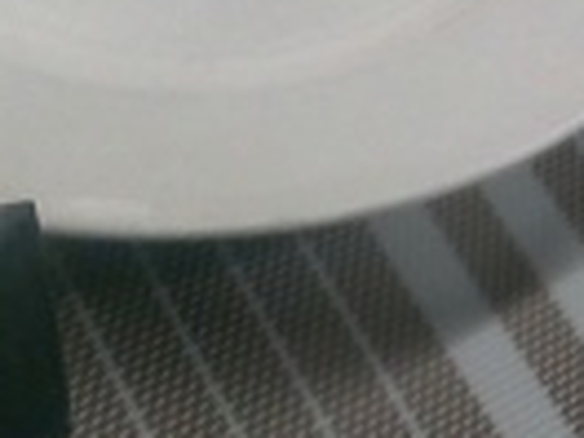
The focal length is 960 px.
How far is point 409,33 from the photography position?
7.10 inches

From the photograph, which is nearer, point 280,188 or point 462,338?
point 280,188

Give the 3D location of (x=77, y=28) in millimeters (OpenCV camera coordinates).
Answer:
(-36, -33, 183)

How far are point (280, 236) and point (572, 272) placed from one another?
0.173ft

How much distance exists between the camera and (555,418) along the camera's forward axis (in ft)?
0.514

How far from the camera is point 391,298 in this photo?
0.167 m

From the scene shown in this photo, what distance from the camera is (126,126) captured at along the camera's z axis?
148mm

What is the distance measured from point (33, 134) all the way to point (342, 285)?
0.179 feet

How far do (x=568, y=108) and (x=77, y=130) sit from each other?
0.072 metres

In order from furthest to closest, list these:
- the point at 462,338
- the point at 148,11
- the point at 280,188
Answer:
1. the point at 148,11
2. the point at 462,338
3. the point at 280,188

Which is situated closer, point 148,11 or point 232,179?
point 232,179

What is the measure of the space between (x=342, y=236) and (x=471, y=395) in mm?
37

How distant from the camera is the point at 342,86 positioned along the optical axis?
0.505 feet

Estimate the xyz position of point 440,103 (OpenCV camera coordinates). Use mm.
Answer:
(23, -18, 149)

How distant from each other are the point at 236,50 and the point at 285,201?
2.06 inches

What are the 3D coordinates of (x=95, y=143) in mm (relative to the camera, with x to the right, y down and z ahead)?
(-27, -10, 145)

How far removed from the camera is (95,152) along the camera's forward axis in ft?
0.472

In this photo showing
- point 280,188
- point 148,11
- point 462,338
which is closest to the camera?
point 280,188

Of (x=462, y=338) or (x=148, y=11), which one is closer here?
(x=462, y=338)

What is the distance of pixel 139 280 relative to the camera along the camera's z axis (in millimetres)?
169

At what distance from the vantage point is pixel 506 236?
0.173 meters

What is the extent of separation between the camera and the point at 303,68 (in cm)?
17.8
